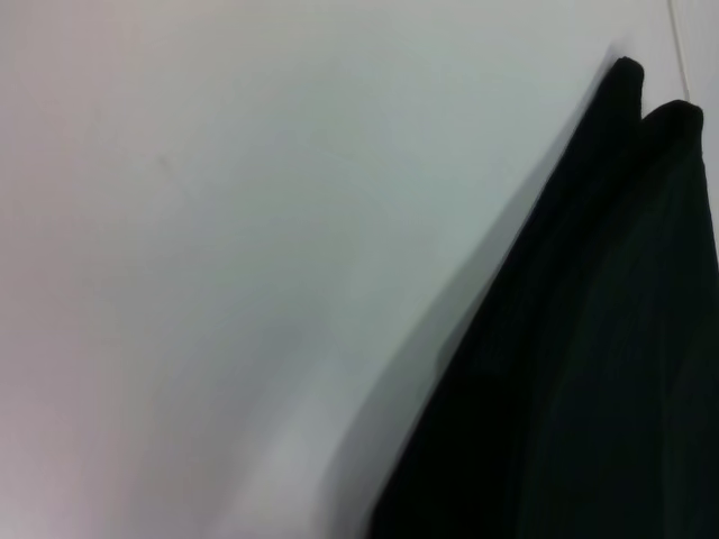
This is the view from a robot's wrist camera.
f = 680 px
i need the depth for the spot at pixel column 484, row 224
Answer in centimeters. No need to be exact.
21

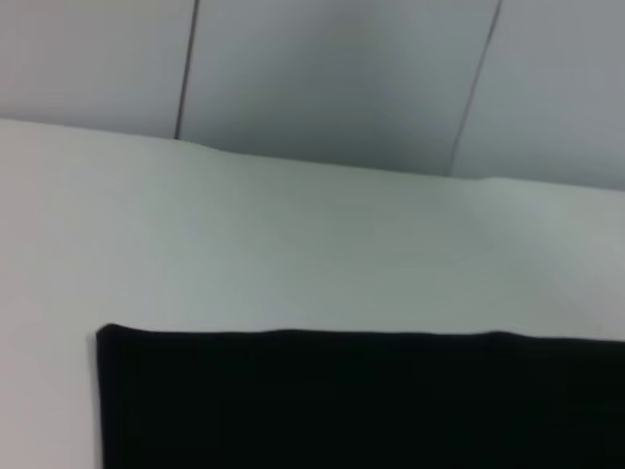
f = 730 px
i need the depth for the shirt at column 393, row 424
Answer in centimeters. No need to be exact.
40

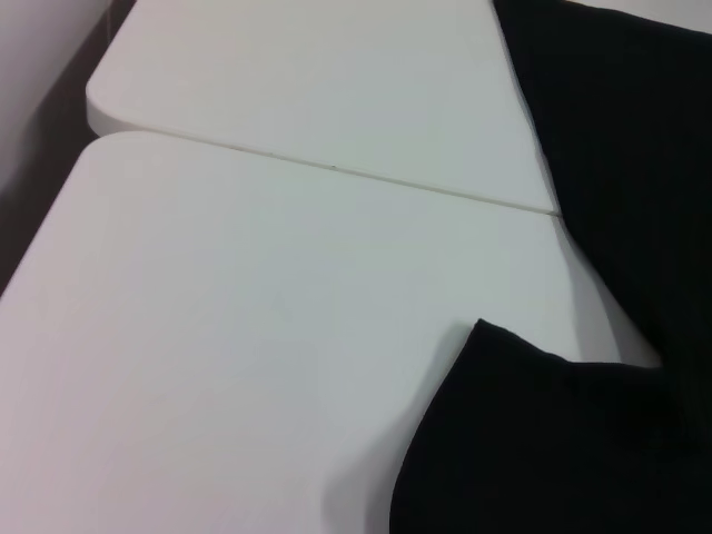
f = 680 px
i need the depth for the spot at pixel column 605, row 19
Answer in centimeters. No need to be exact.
57

